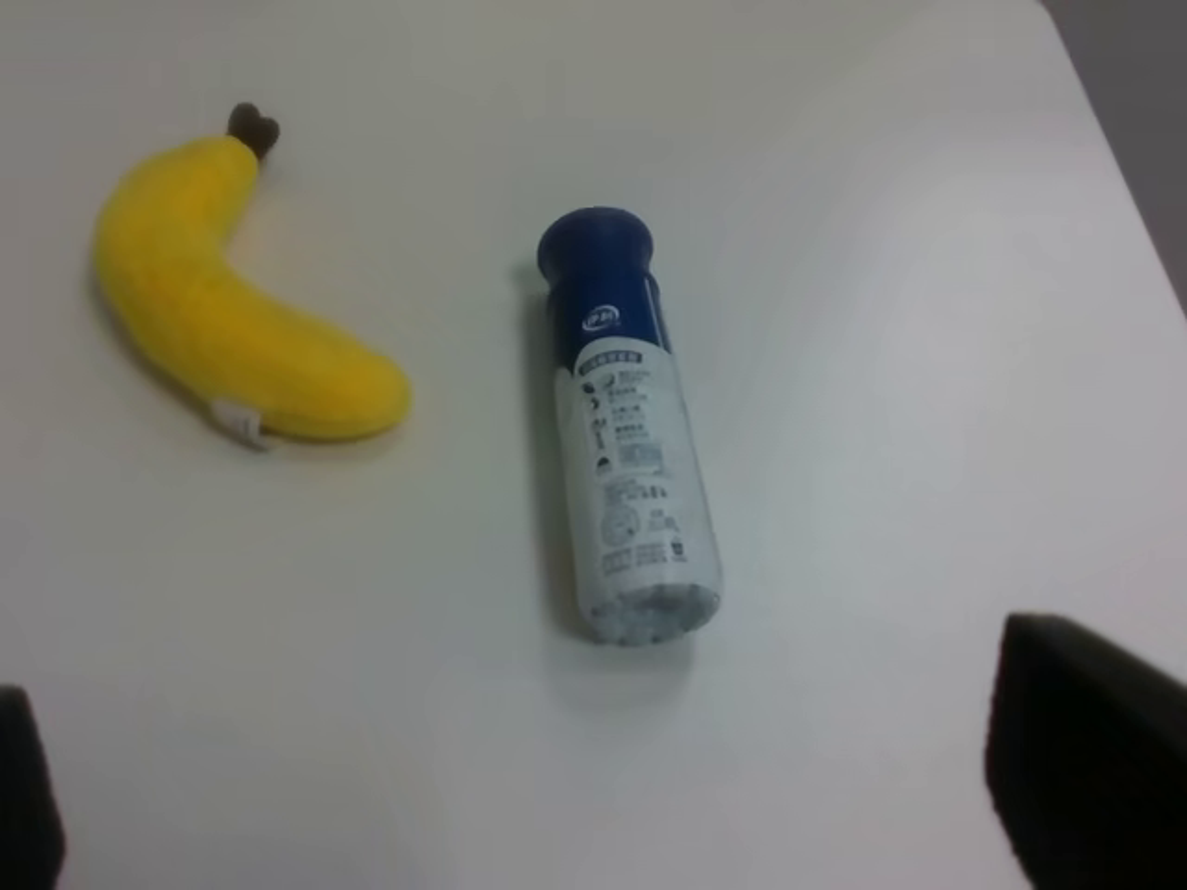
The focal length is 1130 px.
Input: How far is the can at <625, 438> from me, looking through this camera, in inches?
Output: 15.1 inches
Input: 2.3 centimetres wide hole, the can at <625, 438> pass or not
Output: no
